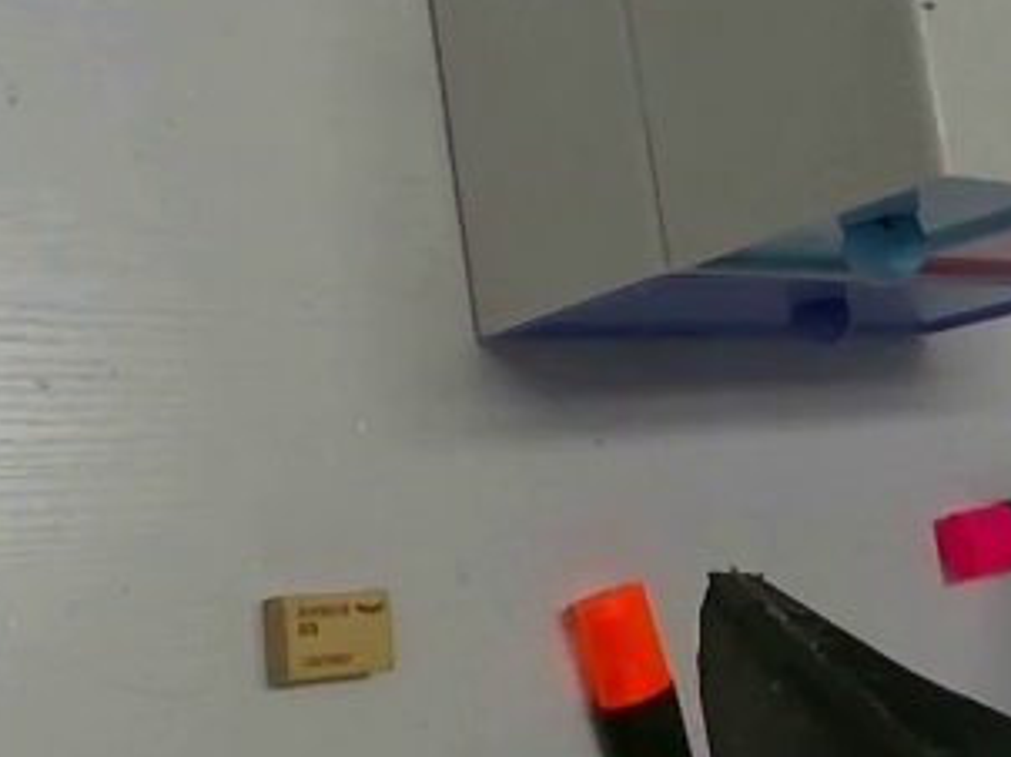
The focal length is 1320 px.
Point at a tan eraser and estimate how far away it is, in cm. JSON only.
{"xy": [326, 634], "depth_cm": 34.3}
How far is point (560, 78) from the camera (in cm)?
36.0
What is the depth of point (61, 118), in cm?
33.9
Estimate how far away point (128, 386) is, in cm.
33.8
